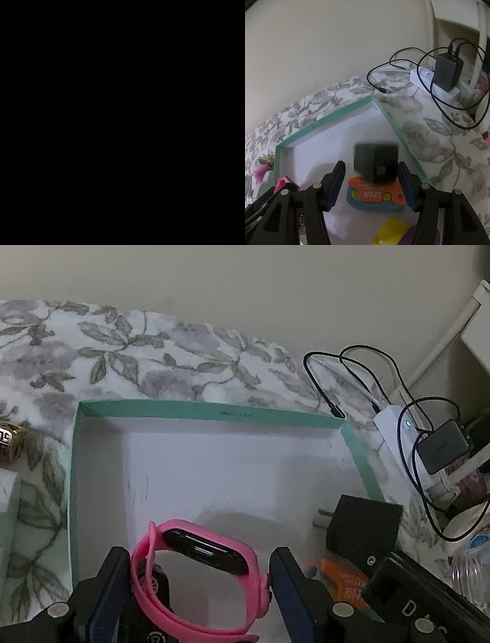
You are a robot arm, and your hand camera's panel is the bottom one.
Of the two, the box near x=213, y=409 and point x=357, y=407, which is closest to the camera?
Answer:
box near x=213, y=409
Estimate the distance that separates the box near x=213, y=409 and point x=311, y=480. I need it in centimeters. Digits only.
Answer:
10.1
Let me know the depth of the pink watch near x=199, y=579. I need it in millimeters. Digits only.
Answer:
157
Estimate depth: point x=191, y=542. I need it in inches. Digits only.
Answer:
4.4
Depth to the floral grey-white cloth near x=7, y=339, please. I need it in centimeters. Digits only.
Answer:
20.3
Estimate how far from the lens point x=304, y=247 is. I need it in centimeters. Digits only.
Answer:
30.9
